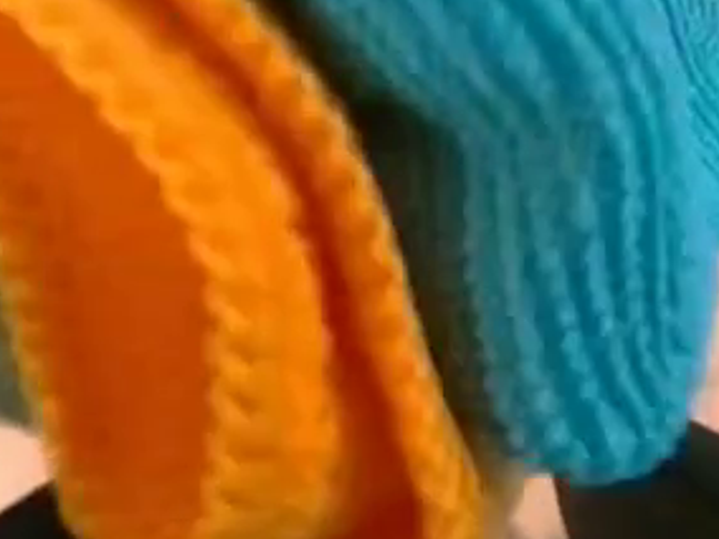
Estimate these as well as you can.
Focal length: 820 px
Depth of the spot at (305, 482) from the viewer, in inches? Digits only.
2.5
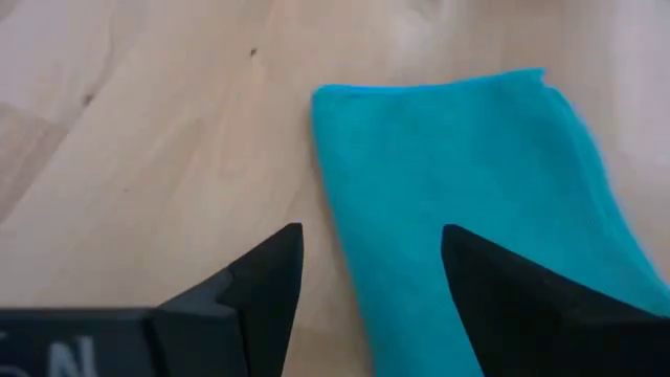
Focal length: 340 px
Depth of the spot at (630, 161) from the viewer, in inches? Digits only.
9.3
